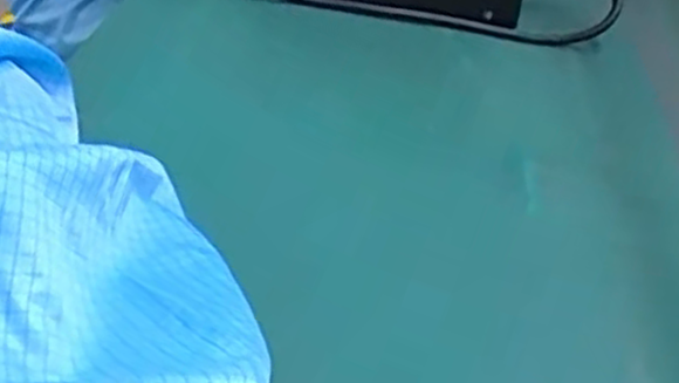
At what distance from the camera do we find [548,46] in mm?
573

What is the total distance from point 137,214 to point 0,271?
0.085 m

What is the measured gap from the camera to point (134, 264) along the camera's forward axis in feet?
0.970

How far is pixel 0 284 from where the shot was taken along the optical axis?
0.243 metres

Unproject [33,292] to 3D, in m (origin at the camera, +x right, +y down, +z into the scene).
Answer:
(-0.085, 0.028, 0.246)

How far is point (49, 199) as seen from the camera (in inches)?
10.39

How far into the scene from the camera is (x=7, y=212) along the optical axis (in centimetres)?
24.7

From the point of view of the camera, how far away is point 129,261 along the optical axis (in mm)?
296

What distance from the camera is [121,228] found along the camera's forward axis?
1.014 feet

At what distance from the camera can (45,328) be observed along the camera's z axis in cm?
24.5

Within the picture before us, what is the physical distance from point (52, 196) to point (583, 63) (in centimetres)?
38.5

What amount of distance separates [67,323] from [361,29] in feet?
1.273

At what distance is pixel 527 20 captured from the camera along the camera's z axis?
681 millimetres

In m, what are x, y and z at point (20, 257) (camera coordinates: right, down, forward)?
(-0.089, 0.018, 0.246)

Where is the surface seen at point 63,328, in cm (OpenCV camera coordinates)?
(-7.8, 3.8, 25.0)
